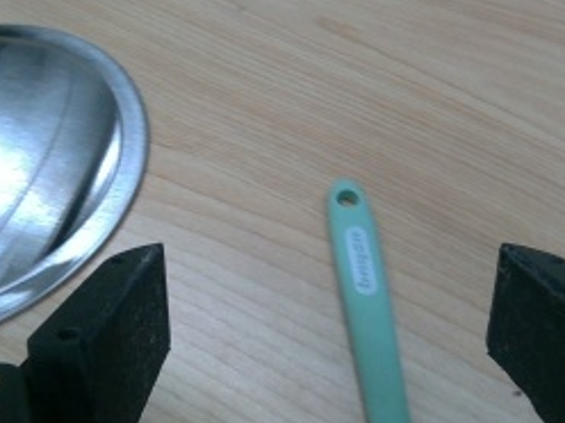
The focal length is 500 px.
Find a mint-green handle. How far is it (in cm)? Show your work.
Location: (372, 333)
Endpoints: (354, 352), (397, 345)
Span in the image = √((397 - 354)² + (352 - 345)²) = 44 px
Real span ≈ 1.3 cm
Distance = focal length × real span / span in the image = 500 × 1.3 / 44 = 14.8 cm
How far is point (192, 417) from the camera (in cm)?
14.3
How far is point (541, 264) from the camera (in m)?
0.088
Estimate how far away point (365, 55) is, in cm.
21.3
